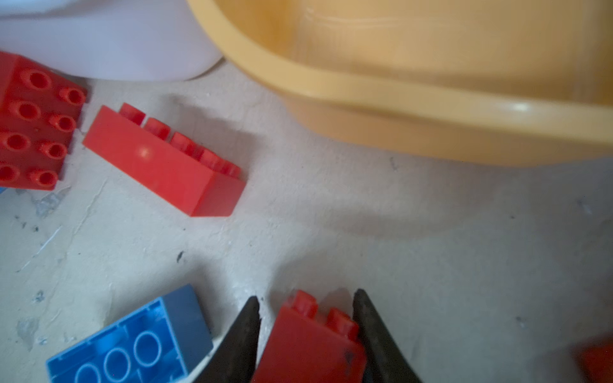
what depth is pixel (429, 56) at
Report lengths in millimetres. around 107 mm
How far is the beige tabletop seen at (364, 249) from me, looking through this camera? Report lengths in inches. around 4.2 in
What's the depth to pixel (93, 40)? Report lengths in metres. around 0.091 m
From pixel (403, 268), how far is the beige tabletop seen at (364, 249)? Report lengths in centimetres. around 2.0 cm
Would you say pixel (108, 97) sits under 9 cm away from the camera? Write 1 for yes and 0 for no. 0
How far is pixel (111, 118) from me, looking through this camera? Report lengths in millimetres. around 96 mm
